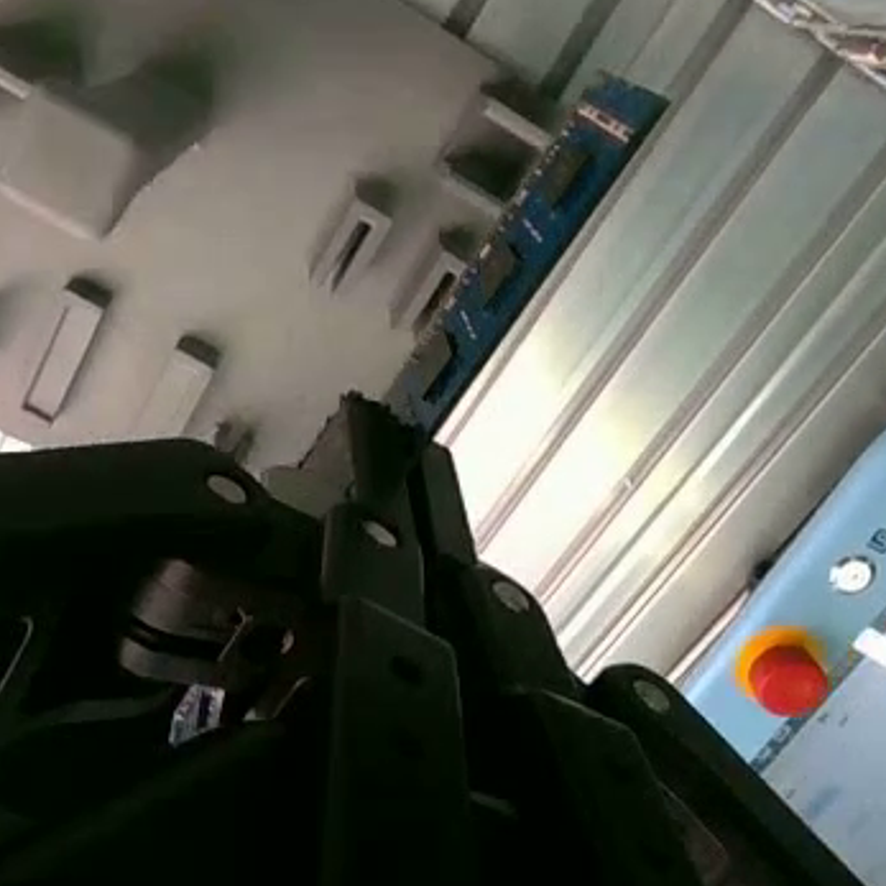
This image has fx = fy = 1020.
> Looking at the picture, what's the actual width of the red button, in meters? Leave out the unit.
0.031
